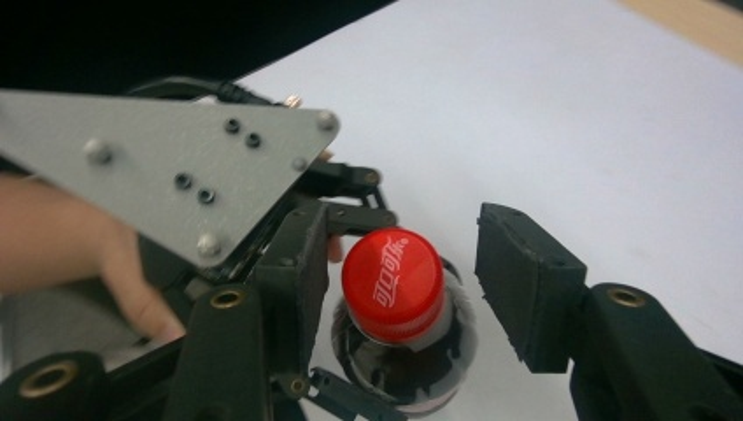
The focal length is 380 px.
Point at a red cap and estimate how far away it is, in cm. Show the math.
Position in the image: (393, 271)
Edges: (392, 228), (392, 342)
Size in the image = 342 - 228 = 114 px
Physical size: about 3.5 cm
Depth = focal length * physical size / size in the image = 380 * 3.5 / 114 = 11.7 cm
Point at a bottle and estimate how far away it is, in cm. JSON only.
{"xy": [403, 335], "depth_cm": 11.7}
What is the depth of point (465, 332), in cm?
14.1
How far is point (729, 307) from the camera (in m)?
0.26
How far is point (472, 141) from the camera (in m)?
0.37
